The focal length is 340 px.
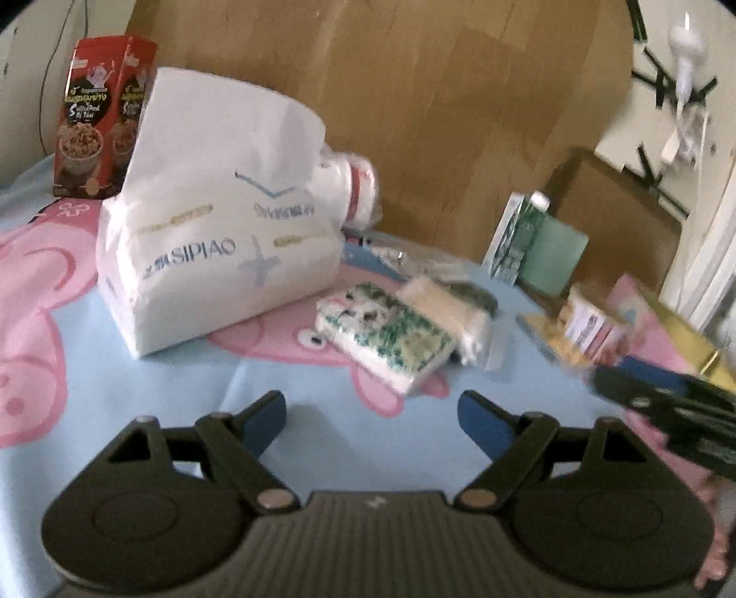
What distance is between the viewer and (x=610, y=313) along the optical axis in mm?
307

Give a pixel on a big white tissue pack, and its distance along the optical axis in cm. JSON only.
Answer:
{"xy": [216, 249], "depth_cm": 15.5}

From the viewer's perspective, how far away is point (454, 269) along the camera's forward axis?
381 mm

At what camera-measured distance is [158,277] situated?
13.2cm

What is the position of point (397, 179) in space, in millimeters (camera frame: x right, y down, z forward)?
(31, -181, 439)

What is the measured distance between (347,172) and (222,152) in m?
0.197

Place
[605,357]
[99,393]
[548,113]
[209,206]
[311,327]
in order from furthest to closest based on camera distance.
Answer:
[548,113], [605,357], [311,327], [209,206], [99,393]

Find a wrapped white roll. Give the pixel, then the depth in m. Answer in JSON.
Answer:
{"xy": [350, 184], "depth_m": 0.335}

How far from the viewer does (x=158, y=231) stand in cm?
13.7

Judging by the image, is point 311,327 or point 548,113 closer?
point 311,327

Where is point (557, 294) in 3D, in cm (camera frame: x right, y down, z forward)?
(26.3, -2.7, 44.5)

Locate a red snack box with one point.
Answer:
[99,115]

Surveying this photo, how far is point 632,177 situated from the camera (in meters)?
0.424

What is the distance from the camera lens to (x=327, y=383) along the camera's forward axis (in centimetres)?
17.9

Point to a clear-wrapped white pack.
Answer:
(446,299)

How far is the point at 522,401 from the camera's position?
220 mm

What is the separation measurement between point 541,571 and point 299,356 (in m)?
0.167

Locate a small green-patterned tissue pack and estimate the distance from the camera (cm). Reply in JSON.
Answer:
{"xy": [391, 341], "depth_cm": 19.1}

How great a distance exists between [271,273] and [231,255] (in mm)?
31

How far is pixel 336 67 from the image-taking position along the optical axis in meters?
0.354

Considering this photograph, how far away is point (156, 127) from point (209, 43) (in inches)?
14.70

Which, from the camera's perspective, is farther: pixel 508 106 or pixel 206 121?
pixel 508 106
